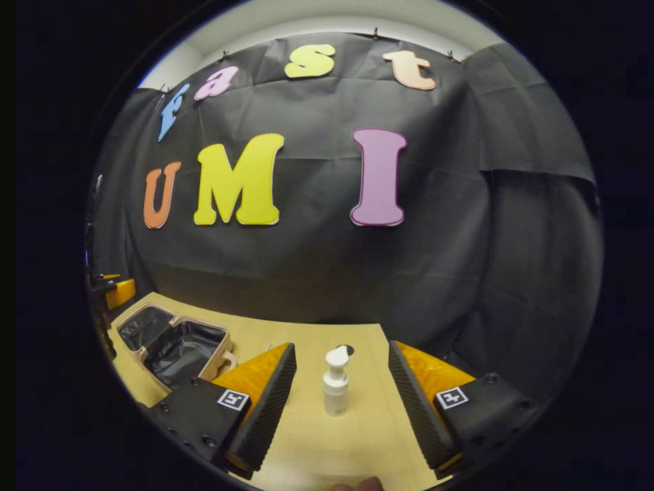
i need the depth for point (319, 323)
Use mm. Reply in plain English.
The depth of point (319, 323) is 756 millimetres.
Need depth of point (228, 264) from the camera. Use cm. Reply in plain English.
The distance between the lens and point (228, 264) is 72.1 centimetres.
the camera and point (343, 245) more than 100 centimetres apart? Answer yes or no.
No
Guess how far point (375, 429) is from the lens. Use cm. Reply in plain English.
The depth of point (375, 429) is 30.4 centimetres.
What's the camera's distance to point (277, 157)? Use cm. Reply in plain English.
From the viewpoint of this photo, point (277, 157) is 64.9 centimetres away.
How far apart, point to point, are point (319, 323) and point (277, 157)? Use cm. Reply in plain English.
Point (277, 157) lies at a distance from point (319, 323) of about 65.4 centimetres.
